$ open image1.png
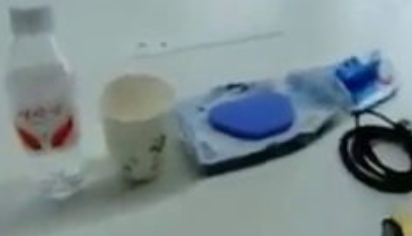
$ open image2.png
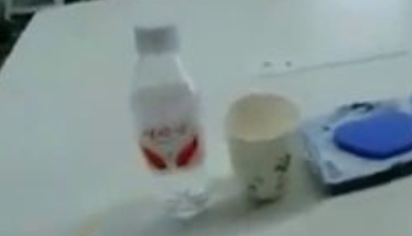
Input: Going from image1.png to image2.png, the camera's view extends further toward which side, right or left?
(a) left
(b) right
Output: (a) left
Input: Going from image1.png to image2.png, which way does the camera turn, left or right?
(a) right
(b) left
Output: (b) left
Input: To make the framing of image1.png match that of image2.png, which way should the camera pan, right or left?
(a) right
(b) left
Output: (b) left
